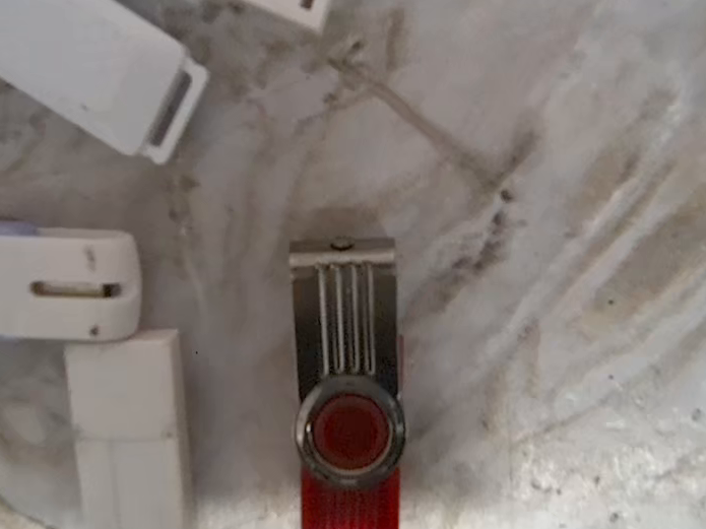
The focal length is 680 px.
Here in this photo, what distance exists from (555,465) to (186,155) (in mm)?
80

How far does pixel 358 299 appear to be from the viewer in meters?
0.105

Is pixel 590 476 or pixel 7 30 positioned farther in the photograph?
pixel 590 476

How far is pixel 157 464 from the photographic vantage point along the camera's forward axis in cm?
11.3

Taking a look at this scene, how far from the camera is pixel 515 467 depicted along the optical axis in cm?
12.1

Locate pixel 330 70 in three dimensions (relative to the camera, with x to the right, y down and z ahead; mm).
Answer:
(-4, -28, 107)

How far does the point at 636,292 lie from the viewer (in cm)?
11.5

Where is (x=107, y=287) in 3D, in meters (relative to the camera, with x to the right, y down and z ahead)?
(-0.039, 0.004, 0.108)

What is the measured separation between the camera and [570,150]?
0.361ft

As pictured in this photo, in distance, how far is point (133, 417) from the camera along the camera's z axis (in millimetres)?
111

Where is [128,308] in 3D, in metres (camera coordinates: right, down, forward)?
(-0.036, 0.007, 0.108)

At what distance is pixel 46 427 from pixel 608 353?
0.098 meters

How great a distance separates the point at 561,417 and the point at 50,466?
91mm

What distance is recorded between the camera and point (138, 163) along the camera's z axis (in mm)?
110

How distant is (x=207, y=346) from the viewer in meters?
0.116

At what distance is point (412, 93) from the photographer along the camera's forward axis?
0.355 ft

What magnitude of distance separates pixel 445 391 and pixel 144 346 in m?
0.051

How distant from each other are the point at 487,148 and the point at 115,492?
8.1 centimetres

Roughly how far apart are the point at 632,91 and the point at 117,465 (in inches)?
3.95

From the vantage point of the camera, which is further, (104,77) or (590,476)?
(590,476)

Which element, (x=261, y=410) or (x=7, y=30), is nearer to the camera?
(x=7, y=30)
